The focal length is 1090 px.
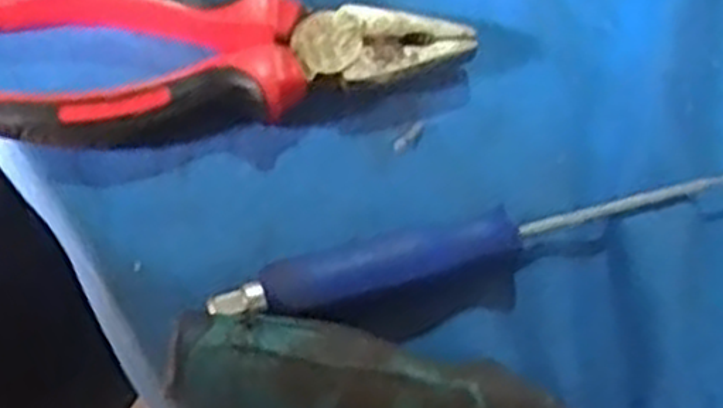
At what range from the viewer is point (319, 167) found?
1.110 ft

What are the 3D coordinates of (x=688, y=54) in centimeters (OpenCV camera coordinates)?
(10.4, -4.8, 36.4)

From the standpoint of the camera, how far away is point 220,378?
0.279 m

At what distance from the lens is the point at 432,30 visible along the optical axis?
0.343m

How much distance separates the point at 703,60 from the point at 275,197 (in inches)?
5.72

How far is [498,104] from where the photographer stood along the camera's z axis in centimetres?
35.3

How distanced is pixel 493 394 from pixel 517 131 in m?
0.095

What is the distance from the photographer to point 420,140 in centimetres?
34.6

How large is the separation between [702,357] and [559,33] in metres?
0.113

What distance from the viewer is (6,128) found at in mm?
321

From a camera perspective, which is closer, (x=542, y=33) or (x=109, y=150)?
(x=109, y=150)

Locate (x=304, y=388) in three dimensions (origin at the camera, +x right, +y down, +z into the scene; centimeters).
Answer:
(-1.5, 4.8, 27.9)

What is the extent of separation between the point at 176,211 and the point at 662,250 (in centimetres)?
14.7

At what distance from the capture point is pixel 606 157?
1.135 feet

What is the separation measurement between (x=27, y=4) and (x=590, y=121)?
180 millimetres

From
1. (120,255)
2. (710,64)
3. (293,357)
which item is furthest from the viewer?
(710,64)

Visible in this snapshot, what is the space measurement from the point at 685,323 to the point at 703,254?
0.073 ft

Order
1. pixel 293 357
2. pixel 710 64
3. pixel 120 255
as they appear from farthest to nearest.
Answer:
pixel 710 64 → pixel 120 255 → pixel 293 357

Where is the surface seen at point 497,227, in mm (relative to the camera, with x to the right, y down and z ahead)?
(39, 7, 322)

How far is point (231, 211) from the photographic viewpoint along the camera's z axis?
32.9 cm

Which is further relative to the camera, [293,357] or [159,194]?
[159,194]

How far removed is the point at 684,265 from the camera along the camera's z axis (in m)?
0.337

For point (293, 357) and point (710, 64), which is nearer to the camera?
point (293, 357)
